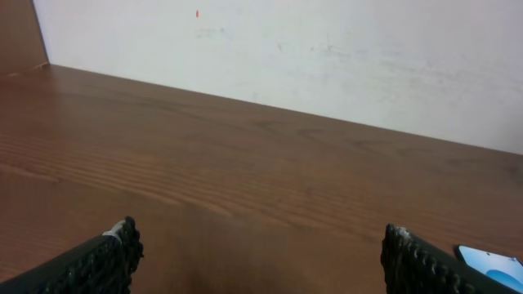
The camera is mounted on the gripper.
Input: After a 30 centimeters push forward along its pointing axis, is the end effector still shy of the phone? Yes or no?
Output: No.
Input: Shift needed to aim at the phone, excluding any forward motion (cm)?
Output: 27.8 centimeters to the right / 18.9 centimeters down.
